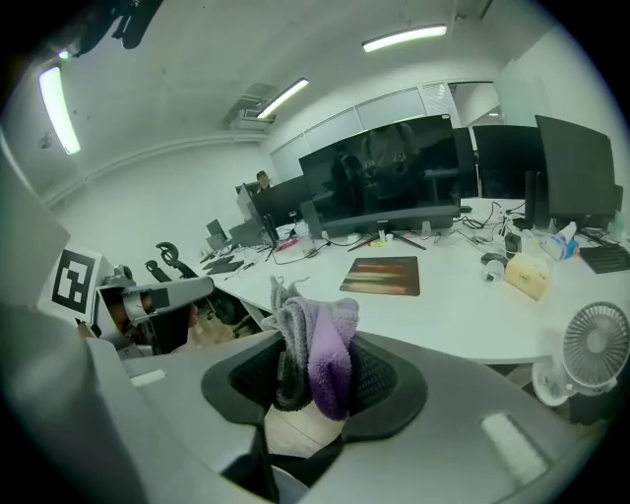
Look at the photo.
- In this picture, how far from the camera is the point at x=402, y=289 in mm?
- roughly 372 mm
- The bunched cloth located at x=330, y=365 to the point at x=186, y=248, how far in mm?
- roughly 3382 mm
- what depth is the point at x=186, y=248 at
Measure in mm.
- roughly 2354 mm
- Is the point at x=442, y=269 or is the bunched cloth located at x=330, y=365 the farther one from the camera?
- the point at x=442, y=269
- Which one is more in the foreground, the point at x=200, y=170 or the point at x=402, y=366?
- the point at x=402, y=366
- i need the depth for the point at x=276, y=376
Measure in mm.
- roughly 67 mm
- Report the depth value at the point at x=389, y=274. Measure in mm.
- roughly 451 mm
